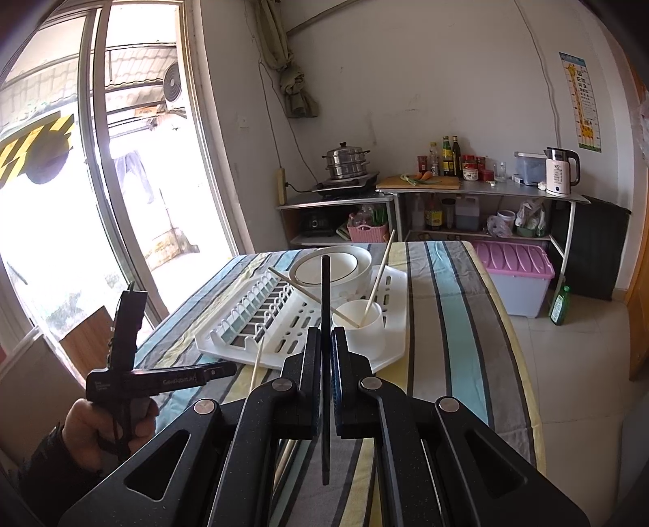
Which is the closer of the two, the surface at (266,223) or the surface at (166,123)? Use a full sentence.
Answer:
Of the two, the surface at (266,223) and the surface at (166,123), the one nearest the camera is the surface at (266,223).
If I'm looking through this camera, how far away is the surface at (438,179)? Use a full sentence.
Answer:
Along the camera's viewing axis, the surface at (438,179) is 117 cm out.
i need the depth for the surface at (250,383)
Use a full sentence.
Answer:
The surface at (250,383) lies at roughly 33 cm from the camera.
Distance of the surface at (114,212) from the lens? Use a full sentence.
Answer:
From the viewpoint of this photo, the surface at (114,212) is 76 cm away.
